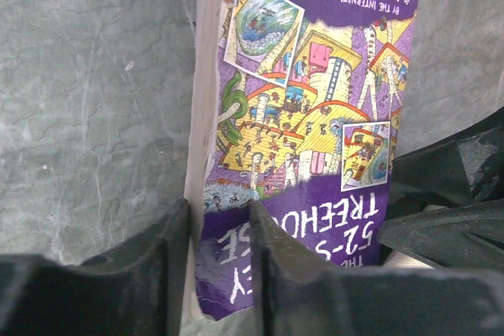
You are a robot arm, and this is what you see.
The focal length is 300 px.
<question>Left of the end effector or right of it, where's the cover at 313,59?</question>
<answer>right</answer>
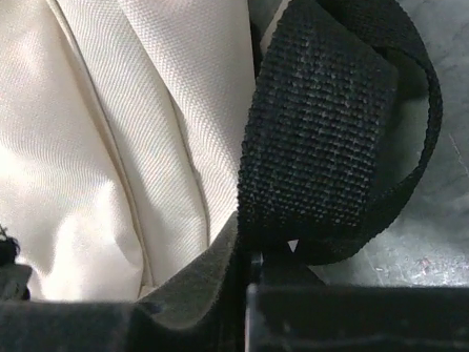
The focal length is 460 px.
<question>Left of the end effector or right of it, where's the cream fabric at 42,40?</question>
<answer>left</answer>
